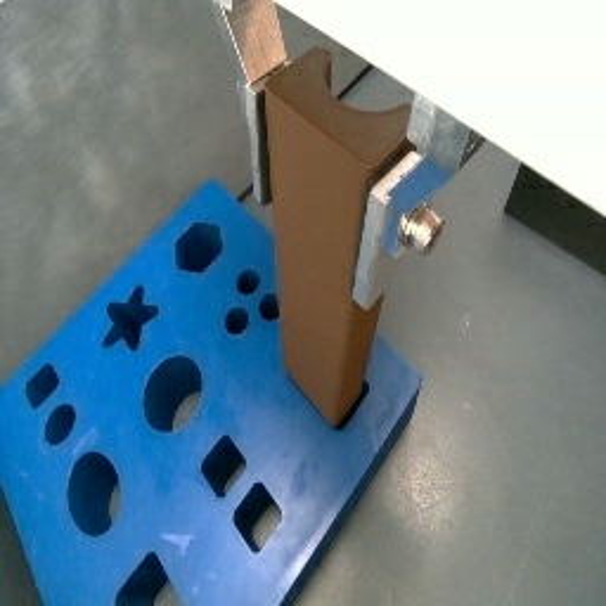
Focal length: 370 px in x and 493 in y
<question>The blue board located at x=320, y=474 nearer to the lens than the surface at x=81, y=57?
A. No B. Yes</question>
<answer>B.</answer>
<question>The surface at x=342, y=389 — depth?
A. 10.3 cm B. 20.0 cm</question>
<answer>B.</answer>
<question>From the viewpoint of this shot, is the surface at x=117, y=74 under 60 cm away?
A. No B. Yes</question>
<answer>B.</answer>
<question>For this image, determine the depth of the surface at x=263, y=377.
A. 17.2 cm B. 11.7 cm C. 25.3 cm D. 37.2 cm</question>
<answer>C.</answer>
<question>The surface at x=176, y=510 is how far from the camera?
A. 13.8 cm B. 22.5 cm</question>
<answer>B.</answer>
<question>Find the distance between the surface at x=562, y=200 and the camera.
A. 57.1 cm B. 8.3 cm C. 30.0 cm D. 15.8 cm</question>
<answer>C.</answer>
